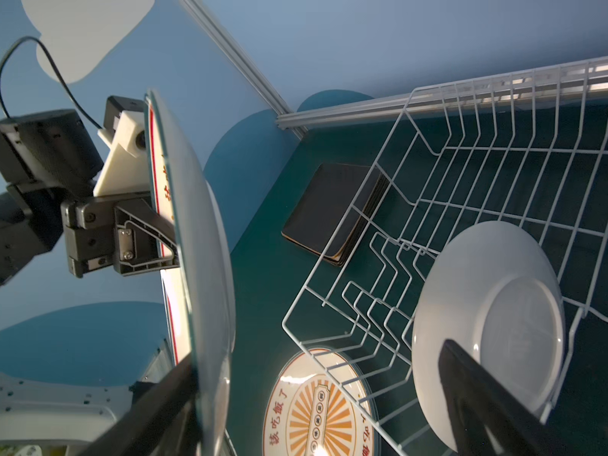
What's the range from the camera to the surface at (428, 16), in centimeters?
38.0 centimeters
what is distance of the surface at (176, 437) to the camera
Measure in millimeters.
79 millimeters
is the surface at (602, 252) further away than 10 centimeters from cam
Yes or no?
Yes
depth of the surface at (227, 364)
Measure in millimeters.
93 millimeters
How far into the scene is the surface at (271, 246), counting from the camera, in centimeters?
69.9 centimeters
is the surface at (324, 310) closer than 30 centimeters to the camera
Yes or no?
No
